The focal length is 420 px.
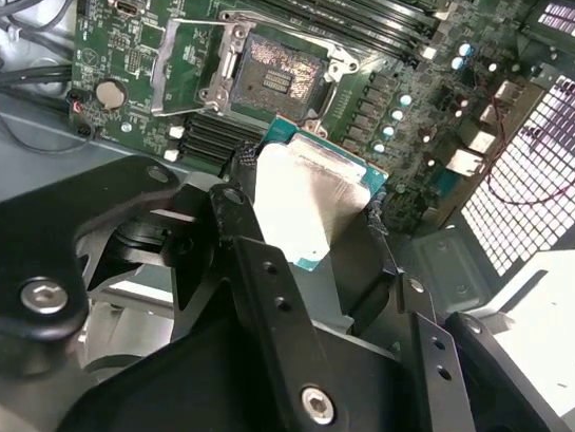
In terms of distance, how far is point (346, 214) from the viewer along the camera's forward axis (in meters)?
0.151

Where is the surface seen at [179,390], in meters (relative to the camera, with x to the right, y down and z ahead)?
(-0.016, 0.026, 0.061)

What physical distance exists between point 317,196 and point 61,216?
8.9 centimetres

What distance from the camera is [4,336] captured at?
0.174ft

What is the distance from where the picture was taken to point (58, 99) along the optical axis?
0.328 metres

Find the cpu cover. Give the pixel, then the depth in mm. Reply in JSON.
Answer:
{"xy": [225, 72], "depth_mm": 294}

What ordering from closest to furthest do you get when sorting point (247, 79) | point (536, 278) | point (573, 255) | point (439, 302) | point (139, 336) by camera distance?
1. point (573, 255)
2. point (536, 278)
3. point (439, 302)
4. point (247, 79)
5. point (139, 336)

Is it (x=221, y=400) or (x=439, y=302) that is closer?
(x=221, y=400)

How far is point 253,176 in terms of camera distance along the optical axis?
130 millimetres

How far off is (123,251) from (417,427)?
73 mm

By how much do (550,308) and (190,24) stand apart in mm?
473

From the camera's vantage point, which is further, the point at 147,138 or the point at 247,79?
the point at 147,138

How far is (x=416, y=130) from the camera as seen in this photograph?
0.327 metres

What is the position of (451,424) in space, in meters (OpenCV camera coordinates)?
(0.028, 0.035, 0.071)

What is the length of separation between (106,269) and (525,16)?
31.0cm

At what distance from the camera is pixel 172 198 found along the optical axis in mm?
103

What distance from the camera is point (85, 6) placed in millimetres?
272

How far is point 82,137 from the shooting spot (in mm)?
322
